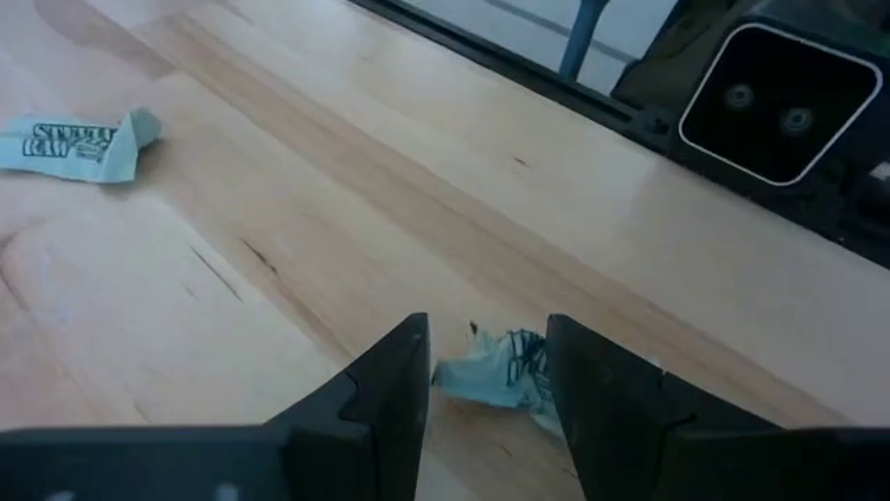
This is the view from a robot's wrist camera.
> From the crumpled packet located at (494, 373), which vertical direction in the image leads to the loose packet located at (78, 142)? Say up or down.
up
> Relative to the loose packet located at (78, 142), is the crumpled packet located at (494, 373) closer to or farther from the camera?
closer
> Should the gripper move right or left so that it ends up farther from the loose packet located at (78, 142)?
right
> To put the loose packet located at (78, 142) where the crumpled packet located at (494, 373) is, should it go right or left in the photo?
right
